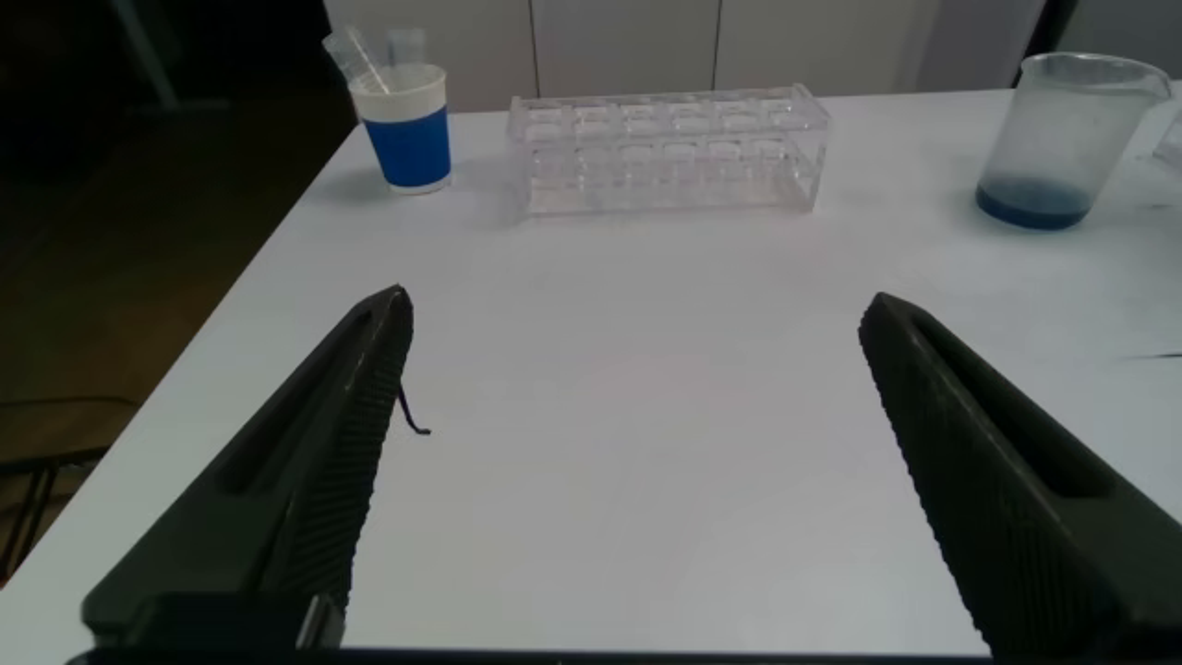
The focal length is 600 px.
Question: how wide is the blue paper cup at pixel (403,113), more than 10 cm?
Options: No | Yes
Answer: No

